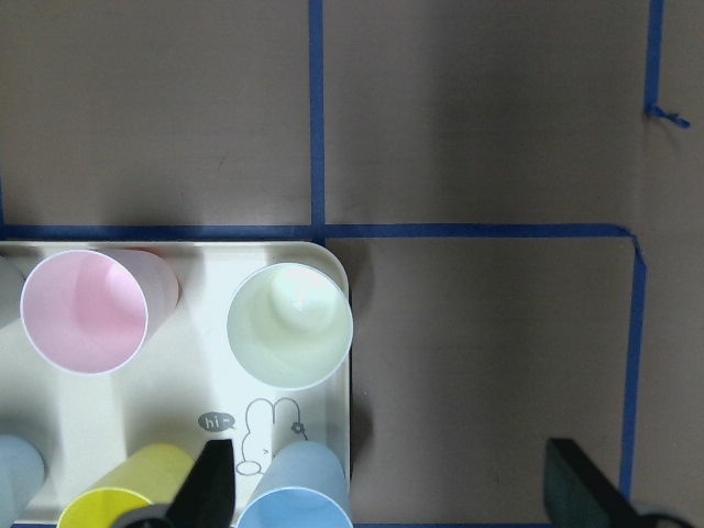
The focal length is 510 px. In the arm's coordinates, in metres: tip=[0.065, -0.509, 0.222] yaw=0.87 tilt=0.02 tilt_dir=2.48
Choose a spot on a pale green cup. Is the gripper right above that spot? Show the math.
Pale green cup: at (289, 326)
Going straight down, the gripper lands at: (373, 315)
Error right in the picture ≈ -0.064 m
Error up in the picture ≈ -0.006 m
Picture right, in the arm's axes = (cos(yaw), sin(yaw)) = (cos(0.87), sin(0.87)) = (0.645, 0.764)
Picture up, in the arm's axes = (-sin(yaw), cos(yaw)) = (-0.764, 0.645)
Move = error right * picture right + error up * picture up = -0.064 * (0.645, 0.764) + (-0.006) * (-0.764, 0.645) = (-0.037, -0.053) m
New position = tip + move = (0.065, -0.509) + (-0.037, -0.053) = (0.028, -0.562) m
Distance to move = sqrt((-0.037)^2 + (-0.053)^2) = 0.065 m
Lined up (within 0.02 m)? 0.065 >= 0.02, so no
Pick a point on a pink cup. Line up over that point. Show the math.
Pink cup: at (85, 312)
Going straight down, the gripper lands at: (373, 315)
Error right in the picture ≈ -0.199 m
Error up in the picture ≈ 0.014 m
Picture right, in the arm's axes = (cos(yaw), sin(yaw)) = (cos(0.87), sin(0.87)) = (0.645, 0.764)
Picture up, in the arm's axes = (-sin(yaw), cos(yaw)) = (-0.764, 0.645)
Move = error right * picture right + error up * picture up = -0.199 * (0.645, 0.764) + 0.014 * (-0.764, 0.645) = (-0.139, -0.143) m
New position = tip + move = (0.065, -0.509) + (-0.139, -0.143) = (-0.074, -0.652) m
Distance to move = sqrt((-0.139)^2 + (-0.143)^2) = 0.199 m
Lined up to begin with (within 0.02 m)? 0.199 >= 0.02, so no
